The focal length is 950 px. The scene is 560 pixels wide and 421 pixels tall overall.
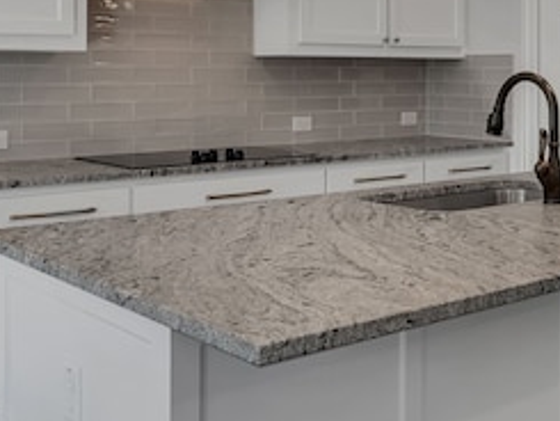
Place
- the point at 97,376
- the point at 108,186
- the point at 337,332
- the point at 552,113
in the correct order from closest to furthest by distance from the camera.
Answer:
the point at 337,332 < the point at 97,376 < the point at 552,113 < the point at 108,186

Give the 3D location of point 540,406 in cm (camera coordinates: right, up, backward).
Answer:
(58, -43, -211)

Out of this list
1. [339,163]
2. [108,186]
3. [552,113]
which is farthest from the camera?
[339,163]

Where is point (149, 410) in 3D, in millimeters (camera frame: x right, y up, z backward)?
(-208, -322, -1624)

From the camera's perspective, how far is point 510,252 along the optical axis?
181 centimetres

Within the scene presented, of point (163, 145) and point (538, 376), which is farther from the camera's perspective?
point (163, 145)

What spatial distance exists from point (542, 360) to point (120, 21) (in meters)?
2.52

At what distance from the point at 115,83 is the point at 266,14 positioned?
78 centimetres

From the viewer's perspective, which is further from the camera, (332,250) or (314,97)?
(314,97)

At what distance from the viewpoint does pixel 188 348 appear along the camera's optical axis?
5.13ft

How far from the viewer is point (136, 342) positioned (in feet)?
5.44

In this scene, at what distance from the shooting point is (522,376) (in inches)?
81.3

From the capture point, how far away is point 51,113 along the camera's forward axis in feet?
12.6

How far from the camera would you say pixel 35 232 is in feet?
6.76

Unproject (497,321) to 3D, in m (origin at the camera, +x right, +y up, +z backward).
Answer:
(0.46, -0.23, -1.99)

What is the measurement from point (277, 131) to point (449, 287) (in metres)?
3.06

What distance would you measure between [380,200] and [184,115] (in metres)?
1.80

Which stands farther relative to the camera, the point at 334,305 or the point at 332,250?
the point at 332,250

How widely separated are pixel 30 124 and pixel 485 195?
6.17ft

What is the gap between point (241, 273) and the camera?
167 centimetres

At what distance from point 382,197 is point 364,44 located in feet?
6.38

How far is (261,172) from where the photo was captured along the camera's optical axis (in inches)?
150

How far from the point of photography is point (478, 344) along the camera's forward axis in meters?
1.96
